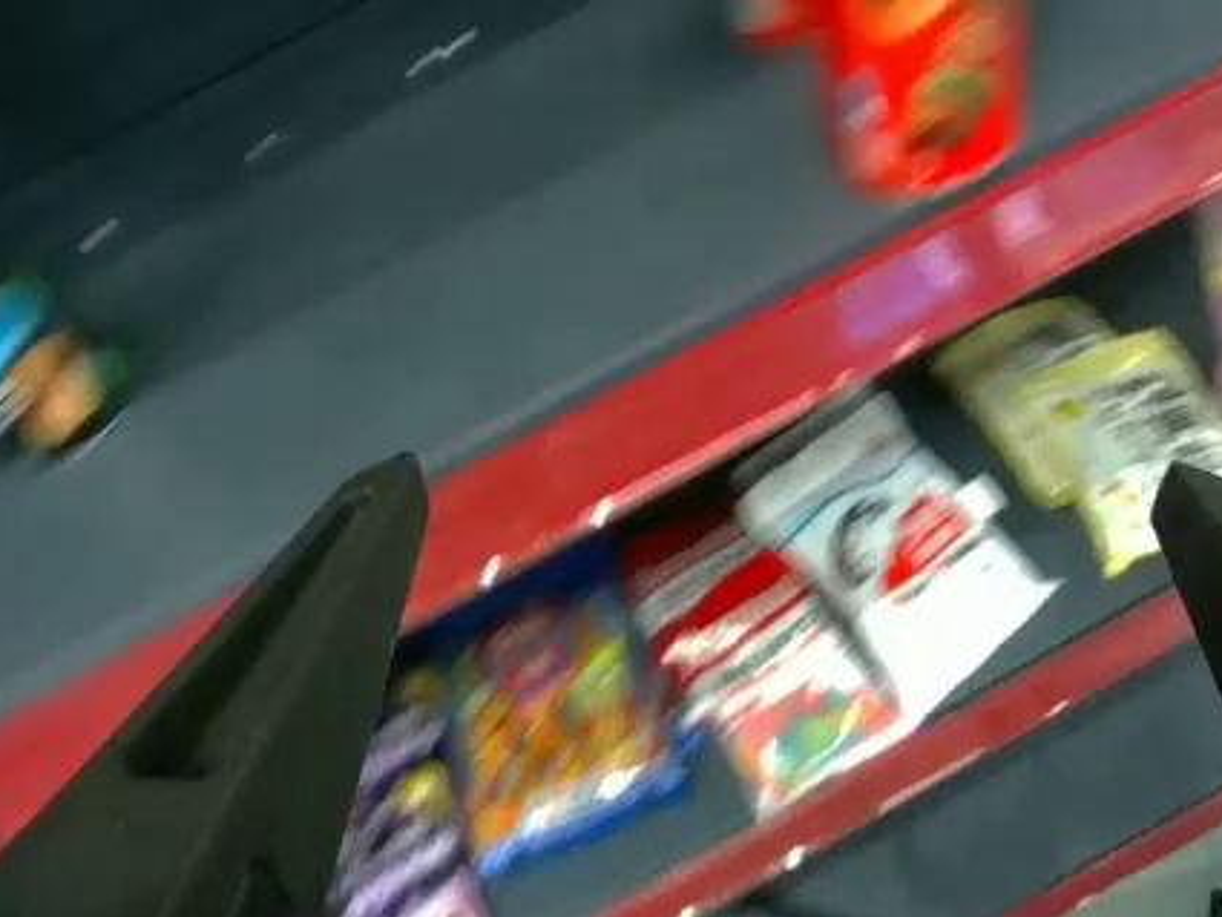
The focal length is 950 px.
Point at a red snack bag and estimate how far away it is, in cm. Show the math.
Location: (769, 679)
Edge pixels: (674, 708), (818, 602)
Apparent span = sqrt((818 - 674)^2 + (708 - 602)^2) = 179 px
Actual span ≈ 13.5 cm
Distance from the camera = focal length * actual span / apparent span = 950 * 13.5 / 179 = 71.6 cm
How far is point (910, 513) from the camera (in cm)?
71.7
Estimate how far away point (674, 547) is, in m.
0.80
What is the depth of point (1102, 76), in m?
0.34
